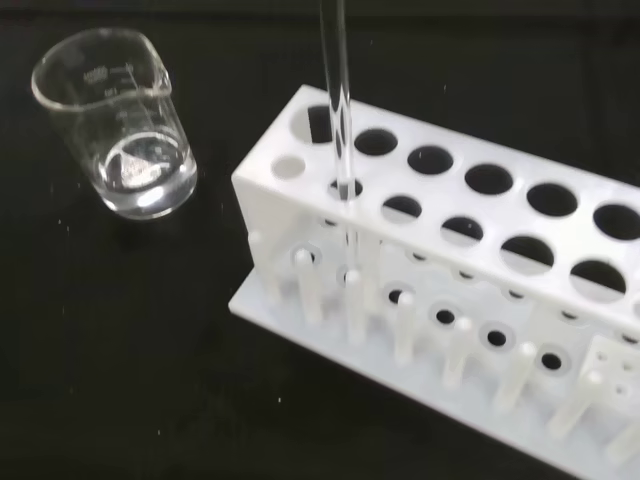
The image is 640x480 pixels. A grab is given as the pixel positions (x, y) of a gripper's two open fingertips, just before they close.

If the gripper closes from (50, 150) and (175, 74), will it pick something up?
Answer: Yes

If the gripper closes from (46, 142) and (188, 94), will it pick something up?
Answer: Yes

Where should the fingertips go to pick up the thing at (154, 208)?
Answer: [[37, 137], [185, 78]]

